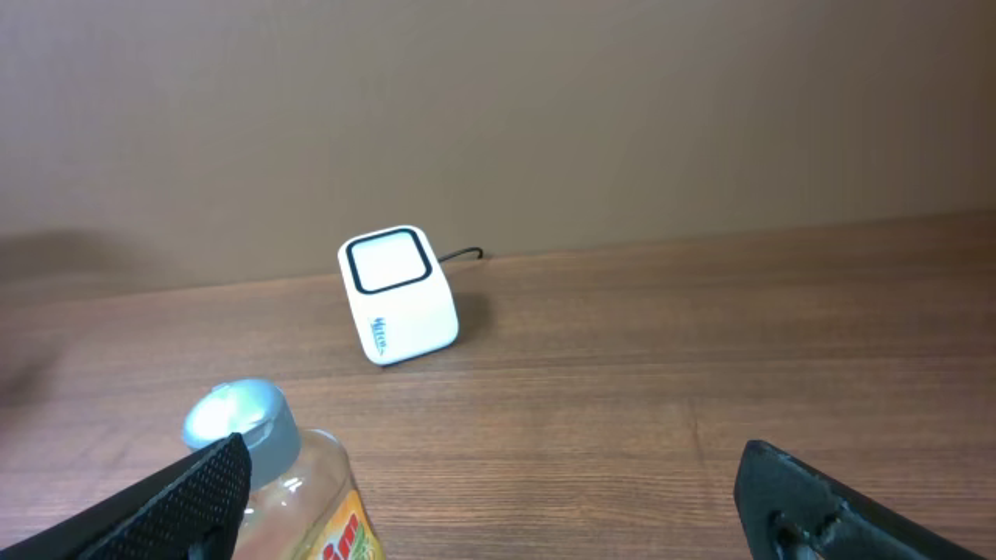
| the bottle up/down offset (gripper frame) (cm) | 7.4 down |
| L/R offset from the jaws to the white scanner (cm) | 8.6 left |
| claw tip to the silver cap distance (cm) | 10.3 |
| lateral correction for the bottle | left |
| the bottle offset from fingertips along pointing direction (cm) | 4.8 |
